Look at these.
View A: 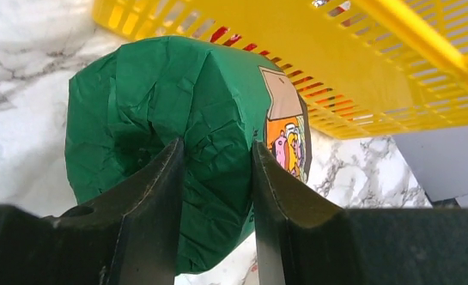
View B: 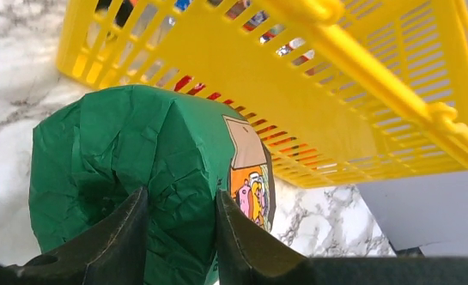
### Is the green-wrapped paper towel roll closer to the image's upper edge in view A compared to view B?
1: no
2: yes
2

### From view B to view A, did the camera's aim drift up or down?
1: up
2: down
2

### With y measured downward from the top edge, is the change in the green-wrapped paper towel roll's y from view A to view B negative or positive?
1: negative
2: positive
2

